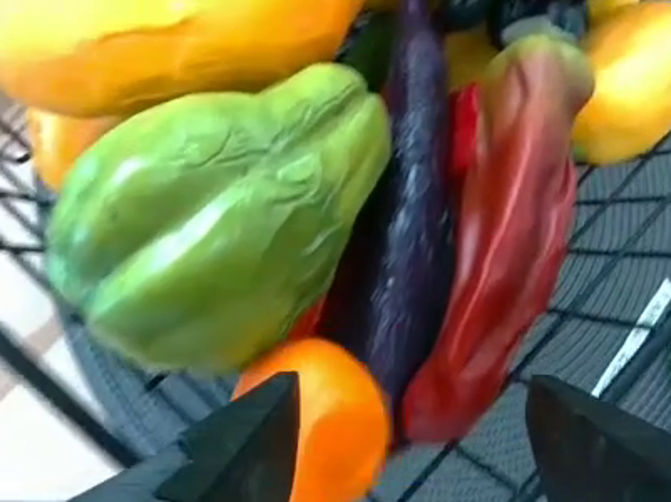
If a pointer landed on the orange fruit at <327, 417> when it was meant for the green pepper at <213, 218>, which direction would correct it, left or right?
Left
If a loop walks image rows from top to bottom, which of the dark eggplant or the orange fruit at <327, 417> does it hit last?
The orange fruit
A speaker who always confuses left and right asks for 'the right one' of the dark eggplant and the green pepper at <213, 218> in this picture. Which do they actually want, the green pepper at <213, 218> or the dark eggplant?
The green pepper
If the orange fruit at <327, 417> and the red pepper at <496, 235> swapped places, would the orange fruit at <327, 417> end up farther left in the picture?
No
